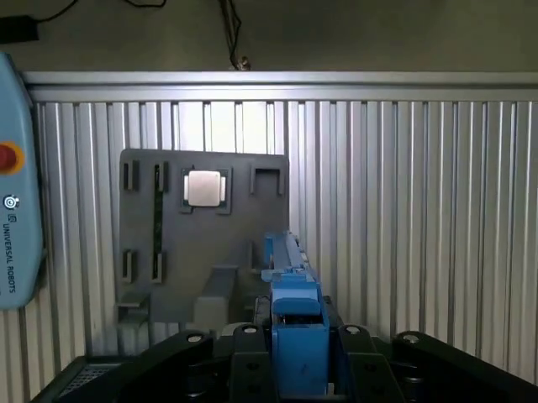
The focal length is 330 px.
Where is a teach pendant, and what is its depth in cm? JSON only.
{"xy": [18, 219], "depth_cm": 36.7}
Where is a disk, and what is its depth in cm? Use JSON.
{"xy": [294, 311], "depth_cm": 12.1}
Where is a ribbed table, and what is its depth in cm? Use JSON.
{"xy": [403, 210], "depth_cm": 42.7}
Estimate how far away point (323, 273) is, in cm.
42.7
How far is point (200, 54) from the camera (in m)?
1.202
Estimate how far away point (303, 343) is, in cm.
11.2
